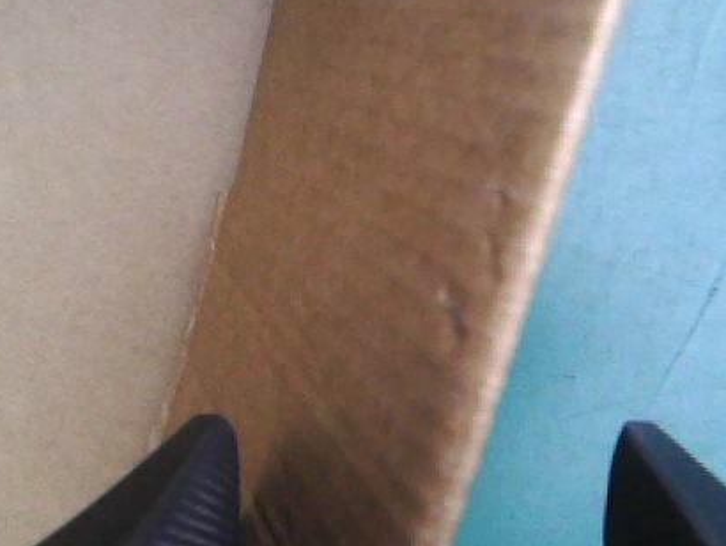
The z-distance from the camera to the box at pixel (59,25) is 185 millimeters.
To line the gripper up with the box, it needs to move 76 millimeters to the left.
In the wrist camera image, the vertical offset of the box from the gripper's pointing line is 52 millimeters up.
